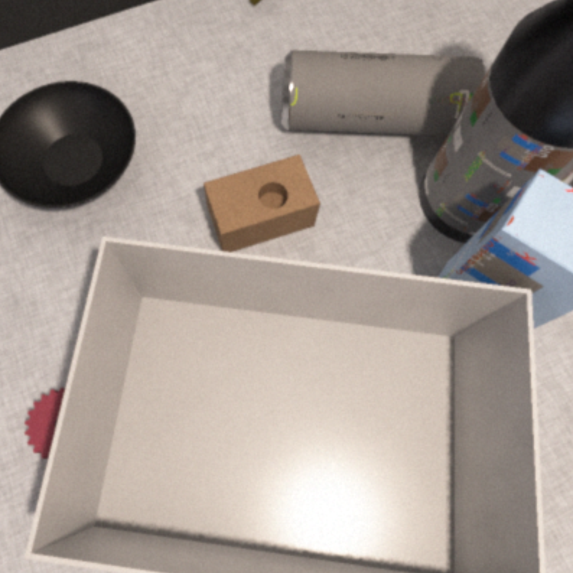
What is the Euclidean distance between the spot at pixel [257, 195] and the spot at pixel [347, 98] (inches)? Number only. 3
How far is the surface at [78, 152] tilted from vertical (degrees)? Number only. 90
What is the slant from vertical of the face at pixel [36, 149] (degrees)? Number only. 57
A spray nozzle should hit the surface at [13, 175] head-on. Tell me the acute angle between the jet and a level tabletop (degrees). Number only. 47
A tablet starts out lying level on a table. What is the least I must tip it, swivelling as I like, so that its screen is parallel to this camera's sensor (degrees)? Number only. 17
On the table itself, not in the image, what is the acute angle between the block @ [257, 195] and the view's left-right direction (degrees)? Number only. 20
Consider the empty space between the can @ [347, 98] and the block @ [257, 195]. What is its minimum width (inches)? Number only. 1
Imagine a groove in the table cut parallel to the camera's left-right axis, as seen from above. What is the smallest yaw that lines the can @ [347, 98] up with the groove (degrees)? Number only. 1
